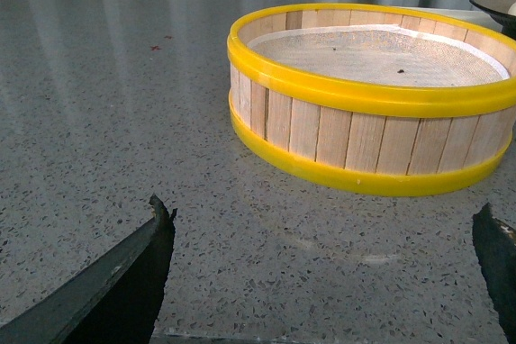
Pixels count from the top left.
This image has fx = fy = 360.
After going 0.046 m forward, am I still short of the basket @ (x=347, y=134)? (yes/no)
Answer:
yes
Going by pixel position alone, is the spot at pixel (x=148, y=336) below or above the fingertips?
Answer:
below
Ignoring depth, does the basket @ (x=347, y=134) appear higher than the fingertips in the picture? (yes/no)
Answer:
yes
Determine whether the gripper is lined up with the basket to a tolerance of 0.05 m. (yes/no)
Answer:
yes
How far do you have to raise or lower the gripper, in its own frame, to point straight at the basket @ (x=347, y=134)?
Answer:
0.022 m down
